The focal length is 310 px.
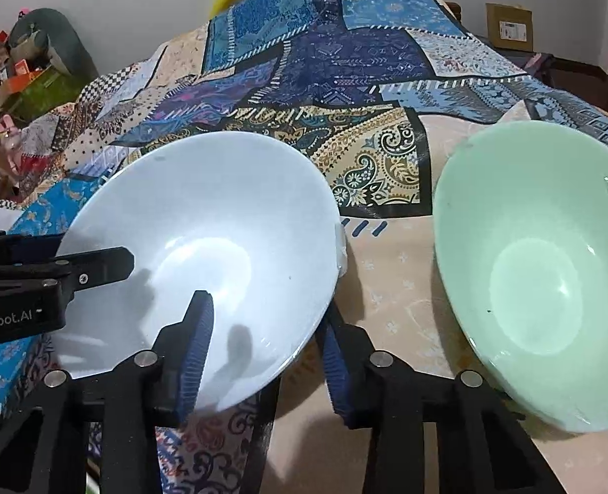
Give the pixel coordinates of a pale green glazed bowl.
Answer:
(543, 245)

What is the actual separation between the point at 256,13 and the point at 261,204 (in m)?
0.527

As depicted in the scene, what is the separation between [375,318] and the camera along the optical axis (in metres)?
0.129

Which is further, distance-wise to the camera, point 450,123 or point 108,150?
point 108,150

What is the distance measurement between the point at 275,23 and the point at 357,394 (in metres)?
0.573

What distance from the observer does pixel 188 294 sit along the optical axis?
15.4 cm

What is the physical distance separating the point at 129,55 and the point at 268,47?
1.259m

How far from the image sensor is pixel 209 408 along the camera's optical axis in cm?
8.4

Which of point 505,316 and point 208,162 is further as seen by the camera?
point 208,162

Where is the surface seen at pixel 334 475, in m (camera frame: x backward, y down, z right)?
(-0.093, 0.086, 0.015)

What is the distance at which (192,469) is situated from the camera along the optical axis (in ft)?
0.324

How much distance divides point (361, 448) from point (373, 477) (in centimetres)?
6.1

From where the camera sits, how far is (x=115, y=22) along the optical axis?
98.5 cm

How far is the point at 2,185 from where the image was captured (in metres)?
0.668

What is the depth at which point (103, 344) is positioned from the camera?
0.394 ft

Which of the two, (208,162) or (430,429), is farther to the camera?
(208,162)

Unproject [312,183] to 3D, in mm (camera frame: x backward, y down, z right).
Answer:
(-127, -26, 4)

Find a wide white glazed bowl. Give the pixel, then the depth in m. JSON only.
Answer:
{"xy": [218, 205], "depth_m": 0.165}

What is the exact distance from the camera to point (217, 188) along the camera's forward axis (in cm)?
16.2
